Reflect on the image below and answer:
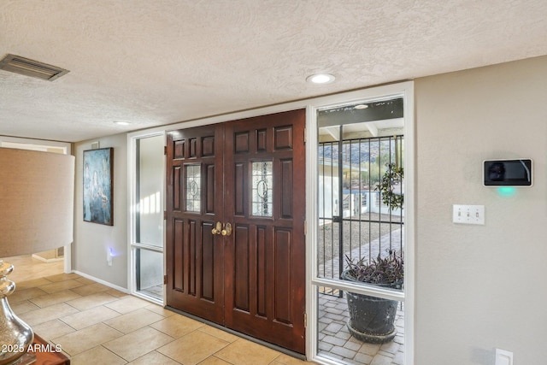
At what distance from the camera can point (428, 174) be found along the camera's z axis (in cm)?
196

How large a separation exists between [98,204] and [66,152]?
4.12 ft

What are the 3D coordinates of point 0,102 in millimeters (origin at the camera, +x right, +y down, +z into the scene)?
(-2330, -685, 2566)

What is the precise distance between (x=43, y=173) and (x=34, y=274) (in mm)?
5169

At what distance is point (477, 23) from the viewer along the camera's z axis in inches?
51.6

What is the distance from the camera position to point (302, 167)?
8.18 feet

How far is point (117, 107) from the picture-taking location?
9.00 ft

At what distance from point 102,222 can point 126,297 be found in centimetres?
116

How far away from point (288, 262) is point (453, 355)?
1.27 m

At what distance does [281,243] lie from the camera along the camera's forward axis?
103 inches

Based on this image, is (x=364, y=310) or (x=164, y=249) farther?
(x=164, y=249)

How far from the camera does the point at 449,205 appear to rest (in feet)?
6.17

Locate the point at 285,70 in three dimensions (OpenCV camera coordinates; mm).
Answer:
(77, -698, 1875)

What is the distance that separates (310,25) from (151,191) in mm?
3342

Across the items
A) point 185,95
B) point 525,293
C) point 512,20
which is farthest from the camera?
point 185,95

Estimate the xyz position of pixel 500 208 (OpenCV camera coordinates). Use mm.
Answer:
(1312, 148, 1739)

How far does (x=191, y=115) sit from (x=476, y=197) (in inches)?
101

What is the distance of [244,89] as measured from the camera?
2.25 m

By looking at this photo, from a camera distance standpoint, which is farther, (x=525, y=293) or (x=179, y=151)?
(x=179, y=151)

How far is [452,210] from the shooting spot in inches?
73.7

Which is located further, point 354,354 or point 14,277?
point 14,277

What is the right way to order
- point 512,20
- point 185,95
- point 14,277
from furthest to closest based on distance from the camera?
point 14,277
point 185,95
point 512,20

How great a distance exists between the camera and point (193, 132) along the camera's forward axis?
129 inches
